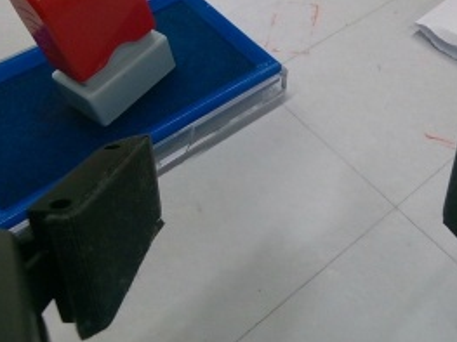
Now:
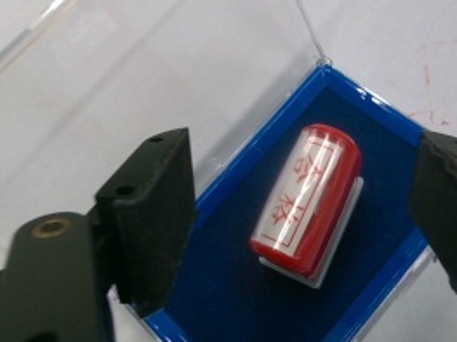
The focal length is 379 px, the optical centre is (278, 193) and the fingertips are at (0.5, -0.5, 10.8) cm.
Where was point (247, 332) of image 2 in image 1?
[25, 149]
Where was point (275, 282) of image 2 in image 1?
[70, 117]
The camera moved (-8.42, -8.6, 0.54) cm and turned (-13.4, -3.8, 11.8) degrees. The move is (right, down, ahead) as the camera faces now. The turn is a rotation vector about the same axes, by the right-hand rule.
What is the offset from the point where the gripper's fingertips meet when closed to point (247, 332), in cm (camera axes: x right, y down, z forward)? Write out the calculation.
Match in image 1: (25, 149)
Lens distortion: small
Corrected for the turn = (25, 149) rotated by (13.4, 3.8, -11.8) degrees = (38, 111)
Shift in y = 111 - 332 = -221 px
Pixels from centre = 111 - 193 = -82 px
Depth = (focal length * move down - pixels from centre * move ahead) / shift = (379 * (-8.6) - (-82) * 0.54) / (-221) = (-3259.4 - (-44.28)) / (-221) = -3215.12 / (-221) = 14.5 cm
Right of the camera = (x - centre x) * depth / focal length = (247 - 278) * 14.5 / 379 = -1.2 cm
Down from the camera = (y - centre y) * depth / focal length = (332 - 193) * 14.5 / 379 = 5.3 cm
From the fingertips = (right, down, depth) - fingertips = (-1.2, 5.3, 14.5) - (0.5, -0.5, 10.8) = (-1.7, 5.8, 3.7) cm
Is that point where the fingertips would close? no
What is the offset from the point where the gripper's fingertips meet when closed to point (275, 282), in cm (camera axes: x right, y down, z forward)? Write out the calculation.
Match in image 1: (70, 117)
Lens distortion: small
Corrected for the turn = (70, 117) rotated by (13.4, 3.8, -11.8) degrees = (69, 68)
Shift in y = 68 - 282 = -214 px
Pixels from centre = 68 - 193 = -125 px
Depth = (focal length * move down - pixels from centre * move ahead) / shift = (379 * (-8.6) - (-125) * 0.54) / (-214) = (-3259.4 - (-67.5)) / (-214) = -3191.9 / (-214) = 14.9 cm
Right of the camera = (x - centre x) * depth / focal length = (275 - 278) * 14.9 / 379 = -0.1 cm
Down from the camera = (y - centre y) * depth / focal length = (282 - 193) * 14.9 / 379 = 3.5 cm
From the fingertips = (right, down, depth) - fingertips = (-0.1, 3.5, 14.9) - (0.5, -0.5, 10.8) = (-0.6, 4.0, 4.1) cm
Is that point where the fingertips would close? no
